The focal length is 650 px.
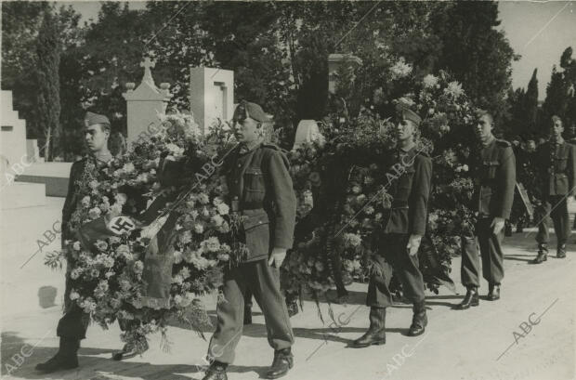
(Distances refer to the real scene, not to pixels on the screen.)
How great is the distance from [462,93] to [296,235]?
8.65 ft

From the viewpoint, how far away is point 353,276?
6102mm

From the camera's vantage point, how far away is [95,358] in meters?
5.38

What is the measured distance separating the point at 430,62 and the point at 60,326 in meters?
27.1

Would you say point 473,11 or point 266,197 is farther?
point 473,11

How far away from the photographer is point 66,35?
48.7 m

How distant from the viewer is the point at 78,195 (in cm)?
516

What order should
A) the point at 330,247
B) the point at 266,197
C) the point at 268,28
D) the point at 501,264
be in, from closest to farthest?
the point at 266,197
the point at 330,247
the point at 501,264
the point at 268,28

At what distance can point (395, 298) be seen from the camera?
7.56 metres

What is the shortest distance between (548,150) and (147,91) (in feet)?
27.0

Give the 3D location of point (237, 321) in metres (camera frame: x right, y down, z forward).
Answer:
(-0.37, 0.97, 4.80)

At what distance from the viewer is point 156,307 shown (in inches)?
178

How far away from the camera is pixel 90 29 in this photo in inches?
1768

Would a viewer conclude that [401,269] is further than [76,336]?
Yes

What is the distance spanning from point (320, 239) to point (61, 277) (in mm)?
3211

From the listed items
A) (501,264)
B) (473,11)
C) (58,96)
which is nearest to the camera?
(501,264)

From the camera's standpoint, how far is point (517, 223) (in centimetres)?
1277

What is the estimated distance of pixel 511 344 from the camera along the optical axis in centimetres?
562

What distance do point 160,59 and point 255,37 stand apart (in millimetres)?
6822

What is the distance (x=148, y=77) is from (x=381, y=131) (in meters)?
9.52

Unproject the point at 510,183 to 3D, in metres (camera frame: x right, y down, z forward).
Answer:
(2.40, -0.07, 7.01)

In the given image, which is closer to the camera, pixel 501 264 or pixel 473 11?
pixel 501 264

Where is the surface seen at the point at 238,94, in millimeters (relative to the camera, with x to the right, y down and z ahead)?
(-2649, -5100, 34562)
